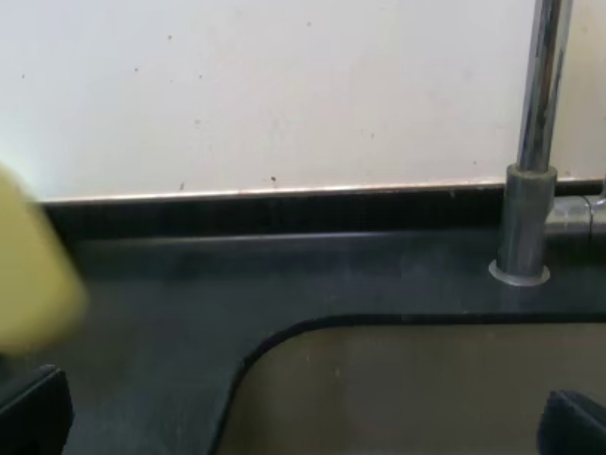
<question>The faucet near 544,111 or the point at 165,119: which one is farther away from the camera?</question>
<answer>point at 165,119</answer>
